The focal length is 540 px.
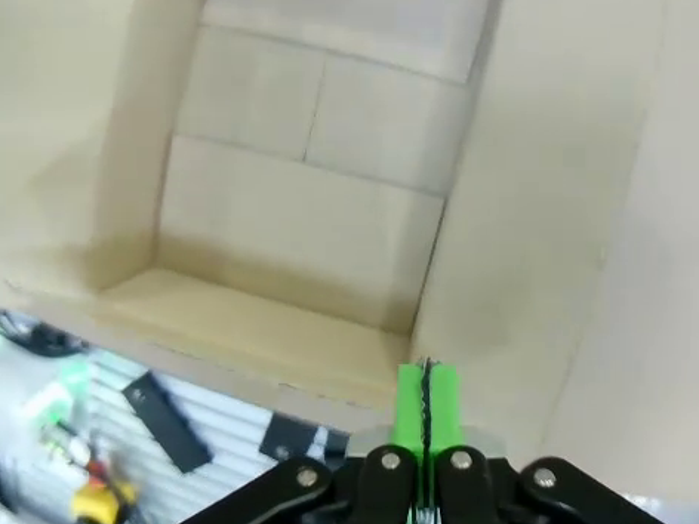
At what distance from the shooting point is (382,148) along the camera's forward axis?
42.6cm

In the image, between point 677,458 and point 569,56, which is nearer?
point 569,56

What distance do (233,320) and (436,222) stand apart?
0.592 feet

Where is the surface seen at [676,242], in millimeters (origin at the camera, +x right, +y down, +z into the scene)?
(280, -17, 401)

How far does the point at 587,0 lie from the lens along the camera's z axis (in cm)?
27.2

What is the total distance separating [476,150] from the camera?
307 mm

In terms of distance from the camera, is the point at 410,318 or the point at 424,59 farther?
the point at 410,318

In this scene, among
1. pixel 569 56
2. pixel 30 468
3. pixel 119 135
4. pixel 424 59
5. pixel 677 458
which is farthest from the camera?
pixel 30 468

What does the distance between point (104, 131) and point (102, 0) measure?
3.68 inches

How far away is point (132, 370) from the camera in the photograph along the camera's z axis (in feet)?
2.299

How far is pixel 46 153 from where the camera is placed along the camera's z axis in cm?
31.9

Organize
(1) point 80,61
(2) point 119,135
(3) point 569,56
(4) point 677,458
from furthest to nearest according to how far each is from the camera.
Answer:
(4) point 677,458
(2) point 119,135
(1) point 80,61
(3) point 569,56

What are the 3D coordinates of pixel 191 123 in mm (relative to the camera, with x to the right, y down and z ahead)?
(-141, -121, 449)

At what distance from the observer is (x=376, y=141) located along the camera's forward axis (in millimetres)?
425

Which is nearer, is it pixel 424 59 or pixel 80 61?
pixel 80 61

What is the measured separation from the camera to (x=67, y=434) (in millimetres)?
689

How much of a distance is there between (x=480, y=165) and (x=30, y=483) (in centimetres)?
95.7

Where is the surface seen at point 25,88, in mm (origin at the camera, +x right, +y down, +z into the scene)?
(-210, -109, 287)

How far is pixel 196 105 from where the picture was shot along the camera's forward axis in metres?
0.445

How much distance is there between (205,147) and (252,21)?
0.382ft

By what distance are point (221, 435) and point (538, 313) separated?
525 mm

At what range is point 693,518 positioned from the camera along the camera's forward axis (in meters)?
1.415

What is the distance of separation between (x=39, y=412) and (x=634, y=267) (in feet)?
2.506
